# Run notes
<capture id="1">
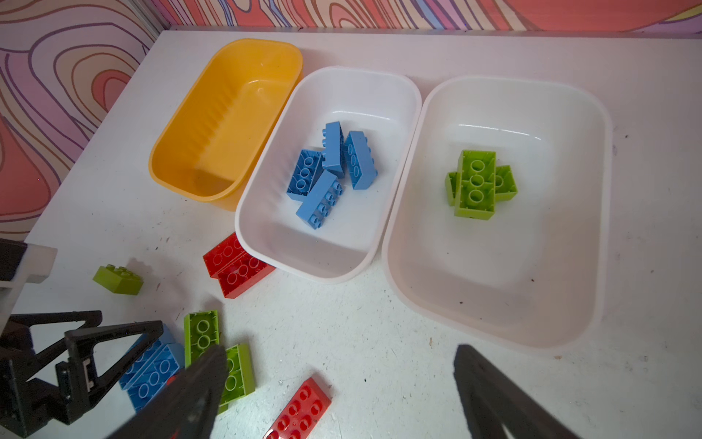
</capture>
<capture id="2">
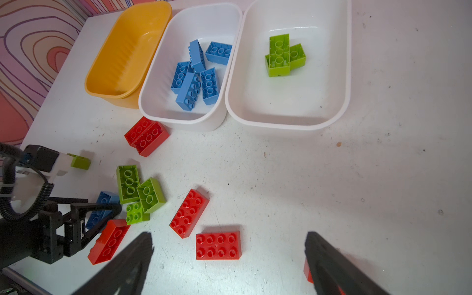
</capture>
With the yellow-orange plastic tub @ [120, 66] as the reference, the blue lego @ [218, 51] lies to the right in the picture.
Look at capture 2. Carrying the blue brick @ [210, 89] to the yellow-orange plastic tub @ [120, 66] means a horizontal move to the left in the frame.
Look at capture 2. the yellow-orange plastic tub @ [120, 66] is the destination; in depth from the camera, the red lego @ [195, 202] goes farther
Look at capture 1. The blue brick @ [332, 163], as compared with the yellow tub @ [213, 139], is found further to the right in the image.
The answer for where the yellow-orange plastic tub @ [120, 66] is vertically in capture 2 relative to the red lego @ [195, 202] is up.
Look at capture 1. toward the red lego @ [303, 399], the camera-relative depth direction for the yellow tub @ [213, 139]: closer
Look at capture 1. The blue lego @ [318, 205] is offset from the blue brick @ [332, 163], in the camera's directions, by 2 cm to the left, 5 cm down and 1 cm back.
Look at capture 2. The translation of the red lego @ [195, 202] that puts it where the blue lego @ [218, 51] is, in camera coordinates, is 3 cm to the right, 26 cm up and 8 cm forward.
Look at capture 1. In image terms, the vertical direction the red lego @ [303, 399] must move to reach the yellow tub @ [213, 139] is up.
